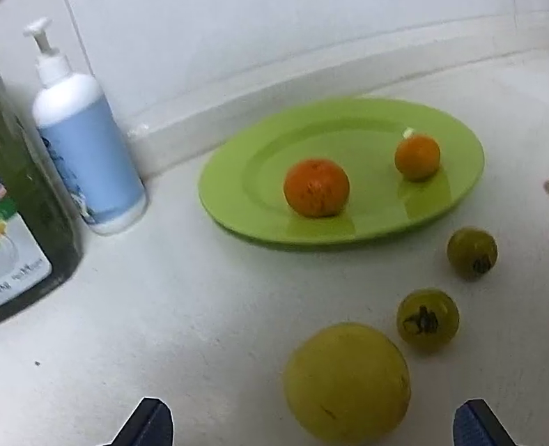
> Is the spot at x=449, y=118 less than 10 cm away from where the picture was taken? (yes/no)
no
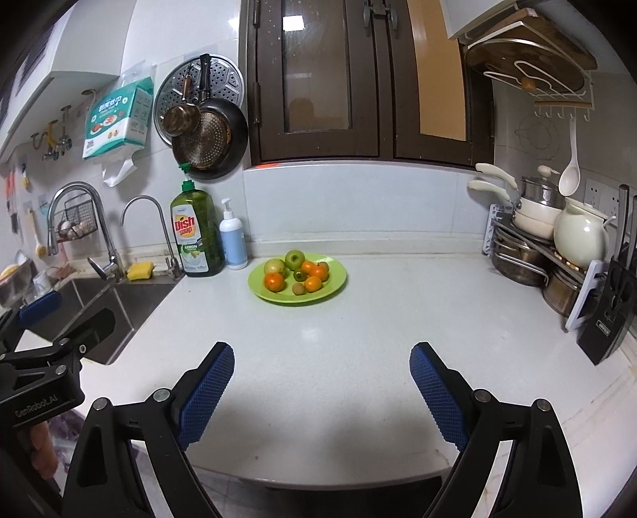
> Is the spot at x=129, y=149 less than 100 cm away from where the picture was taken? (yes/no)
yes
